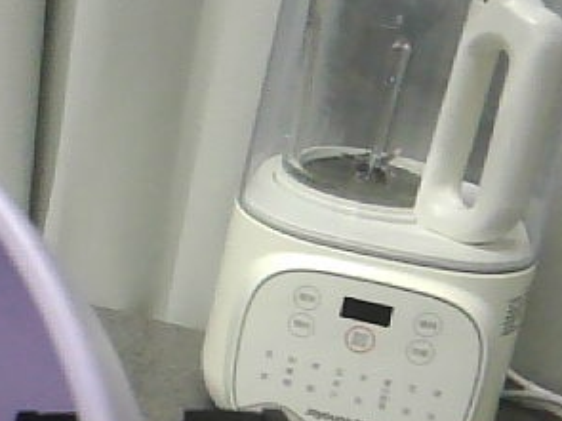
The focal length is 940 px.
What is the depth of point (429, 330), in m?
0.578
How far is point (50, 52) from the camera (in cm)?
80.9
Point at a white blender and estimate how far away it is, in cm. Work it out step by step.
Pixel: (439, 29)
Edge pixels: (249, 149), (544, 218)
Size in the image = √((544 - 249)² + (218 - 149)²) = 303 px
Physical size ≈ 20.3 cm
Distance from the camera = focal length × physical size / size in the image = 940 × 20.3 / 303 = 63.0 cm
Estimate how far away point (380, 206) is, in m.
0.624
